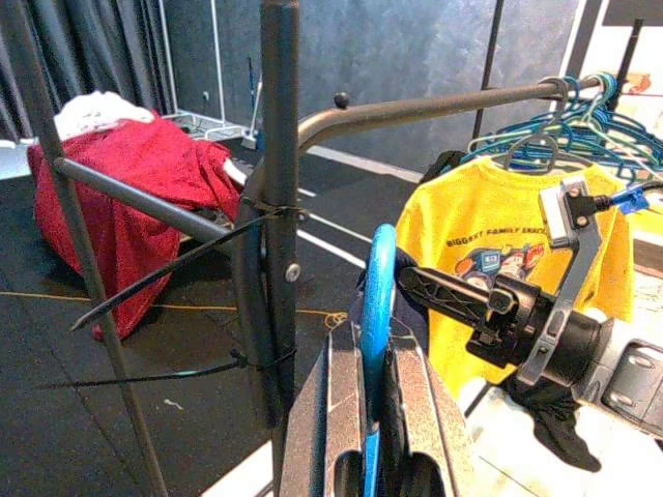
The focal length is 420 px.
How far off is point x=293, y=419 from whoever took this picture?
A. 6 inches B. 3 inches C. 2 inches D. 1 inch
B.
Depth of point x=337, y=384 from the viewer?
A. 6 inches B. 3 inches
B.
What is the Euclidean distance between point x=337, y=384 and point x=467, y=237?
A. 52 inches B. 25 inches
B.
Give me the direct distance from point x=381, y=386 to point x=517, y=459.
A. 17 inches B. 81 inches C. 28 inches D. 48 inches
D.
Between point x=517, y=459 and point x=381, y=386, which is further from where the shot was taken?
A. point x=381, y=386 B. point x=517, y=459
B.
If you measured from the camera, how much farther would point x=467, y=237 be than point x=268, y=107?
A. 29 inches B. 17 inches
B.
How far does point x=444, y=299 lie from the point of view of this shot?
A. 7 inches B. 12 inches C. 19 inches
B.
